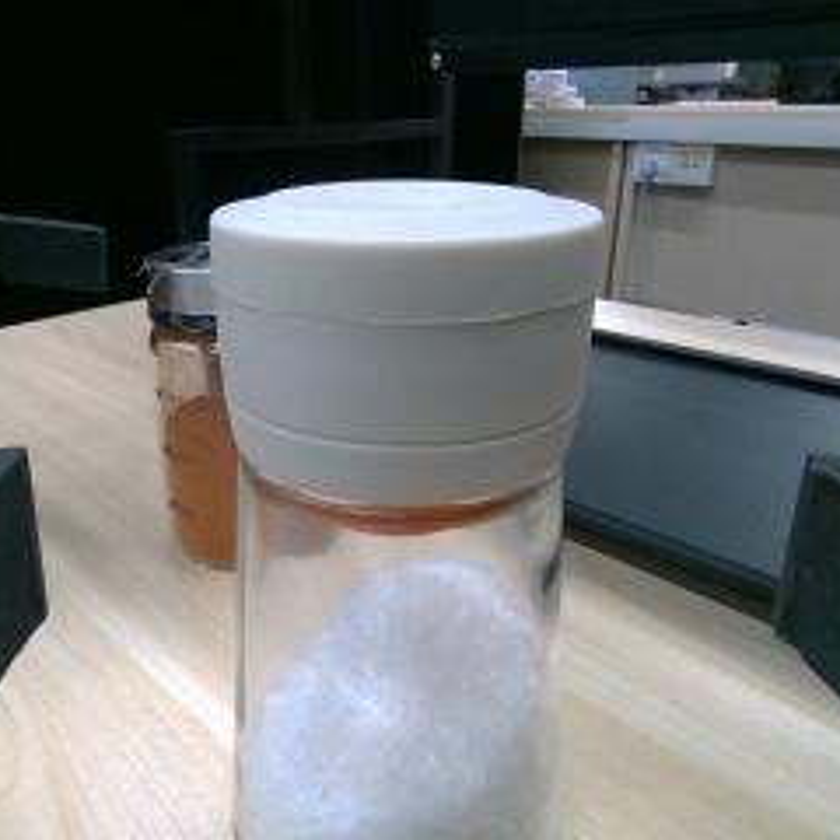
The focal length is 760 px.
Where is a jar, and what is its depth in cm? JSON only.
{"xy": [404, 288], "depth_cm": 9.0}
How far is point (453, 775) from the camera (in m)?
0.12
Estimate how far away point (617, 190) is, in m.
1.71
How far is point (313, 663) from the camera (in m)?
0.11
